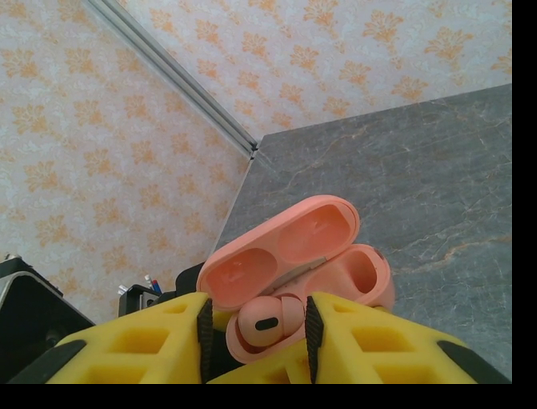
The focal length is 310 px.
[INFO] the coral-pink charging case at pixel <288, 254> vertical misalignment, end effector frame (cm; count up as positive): +0.4
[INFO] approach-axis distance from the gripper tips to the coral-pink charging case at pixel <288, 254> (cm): 2.0
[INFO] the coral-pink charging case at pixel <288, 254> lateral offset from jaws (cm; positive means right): +1.0
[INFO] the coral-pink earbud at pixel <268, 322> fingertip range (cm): 1.2
